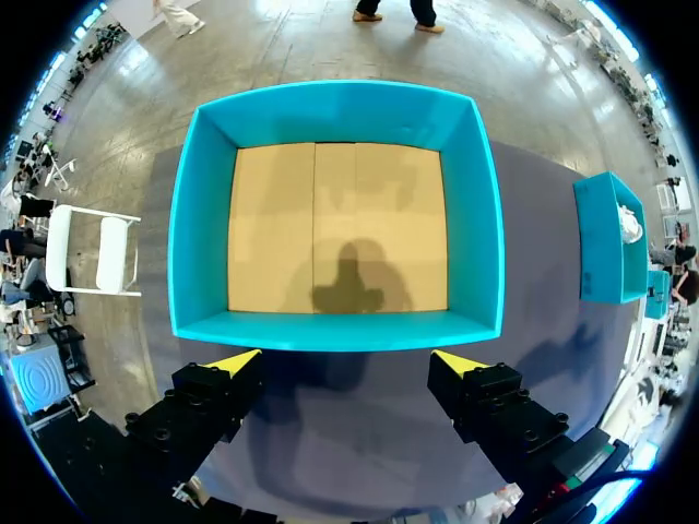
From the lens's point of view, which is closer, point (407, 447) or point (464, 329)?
point (464, 329)

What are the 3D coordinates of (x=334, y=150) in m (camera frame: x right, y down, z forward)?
(-0.021, -0.191, 0.342)

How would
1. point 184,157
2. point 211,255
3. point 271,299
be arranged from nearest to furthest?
point 184,157 → point 211,255 → point 271,299

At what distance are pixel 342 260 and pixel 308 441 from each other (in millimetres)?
348

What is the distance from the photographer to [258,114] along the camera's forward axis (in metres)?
0.25

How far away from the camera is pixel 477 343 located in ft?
1.14

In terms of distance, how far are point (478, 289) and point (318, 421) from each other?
340 mm

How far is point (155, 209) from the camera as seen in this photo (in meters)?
0.34

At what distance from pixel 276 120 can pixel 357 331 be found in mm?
306

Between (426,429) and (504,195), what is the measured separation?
0.47m

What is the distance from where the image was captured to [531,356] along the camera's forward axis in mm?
347

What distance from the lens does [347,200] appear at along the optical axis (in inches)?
13.46

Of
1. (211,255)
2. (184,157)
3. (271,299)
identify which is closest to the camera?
(184,157)

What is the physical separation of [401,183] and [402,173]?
0.02 m

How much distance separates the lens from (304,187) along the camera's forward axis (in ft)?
1.12

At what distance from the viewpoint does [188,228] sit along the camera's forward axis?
9.20 inches

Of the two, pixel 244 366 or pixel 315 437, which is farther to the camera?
pixel 315 437

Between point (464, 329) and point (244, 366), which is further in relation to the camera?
point (464, 329)

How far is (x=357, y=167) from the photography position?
342 mm

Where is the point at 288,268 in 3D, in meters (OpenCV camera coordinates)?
(-0.088, 0.001, 0.341)

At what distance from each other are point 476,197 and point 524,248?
0.21m

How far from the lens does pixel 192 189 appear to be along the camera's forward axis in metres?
0.23

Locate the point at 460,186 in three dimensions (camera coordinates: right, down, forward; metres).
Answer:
(0.159, -0.115, 0.286)
